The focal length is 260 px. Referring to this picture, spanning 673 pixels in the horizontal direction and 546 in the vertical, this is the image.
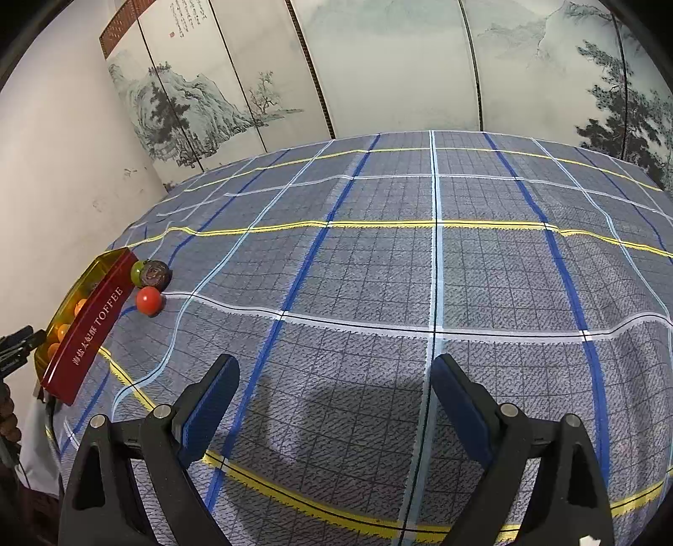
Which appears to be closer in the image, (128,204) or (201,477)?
(201,477)

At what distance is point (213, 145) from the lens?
3.798 ft

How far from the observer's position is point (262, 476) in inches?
4.13

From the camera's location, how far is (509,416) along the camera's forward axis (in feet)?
0.20

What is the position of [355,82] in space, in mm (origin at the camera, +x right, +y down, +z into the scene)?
(65, -632, 611)

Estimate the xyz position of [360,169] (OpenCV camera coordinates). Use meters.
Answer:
(0.036, -0.163, 0.333)

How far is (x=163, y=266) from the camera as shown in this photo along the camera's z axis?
0.860ft

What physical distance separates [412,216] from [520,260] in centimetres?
10.7

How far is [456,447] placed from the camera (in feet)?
0.31

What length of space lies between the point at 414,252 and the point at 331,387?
0.12 meters

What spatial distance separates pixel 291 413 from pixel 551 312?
0.17 m

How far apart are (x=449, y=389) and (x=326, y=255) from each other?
6.01 inches

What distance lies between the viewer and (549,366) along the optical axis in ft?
0.33

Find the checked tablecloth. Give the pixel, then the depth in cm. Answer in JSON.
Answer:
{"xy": [421, 269], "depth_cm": 17.8}

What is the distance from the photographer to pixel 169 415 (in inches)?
2.51

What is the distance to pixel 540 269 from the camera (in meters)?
0.14

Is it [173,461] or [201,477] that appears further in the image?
[201,477]

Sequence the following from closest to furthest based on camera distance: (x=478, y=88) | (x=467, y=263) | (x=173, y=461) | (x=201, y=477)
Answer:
1. (x=173, y=461)
2. (x=201, y=477)
3. (x=467, y=263)
4. (x=478, y=88)
